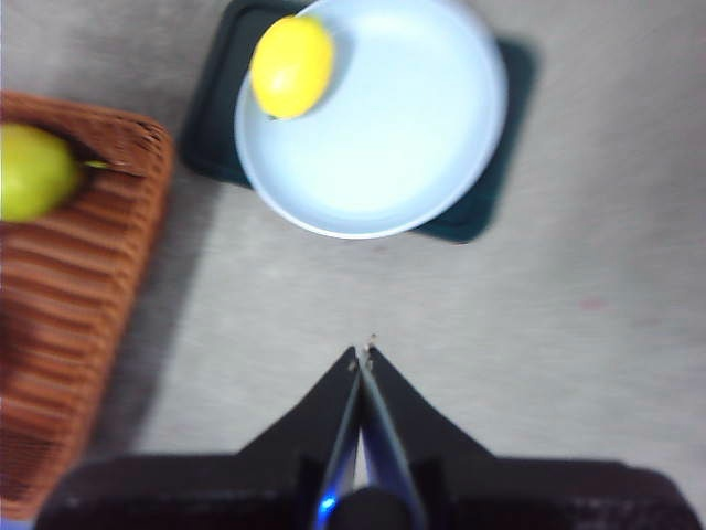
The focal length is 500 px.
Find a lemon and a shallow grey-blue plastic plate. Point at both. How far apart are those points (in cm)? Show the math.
Lemon: at (292, 57), depth ≈ 35.8 cm
Shallow grey-blue plastic plate: at (400, 135), depth ≈ 39.0 cm
Gap across the image ≈ 9.3 cm
Depth gap = 39.0 - 35.8 = 3.2 cm
Distance = √(gap across the image² + depth gap²) = √(9.3² + 3.2²) = 9.8 cm
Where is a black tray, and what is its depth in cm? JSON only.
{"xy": [206, 142], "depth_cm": 42.1}
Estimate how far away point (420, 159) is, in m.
0.384
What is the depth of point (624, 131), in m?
0.372
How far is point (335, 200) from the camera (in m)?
0.392
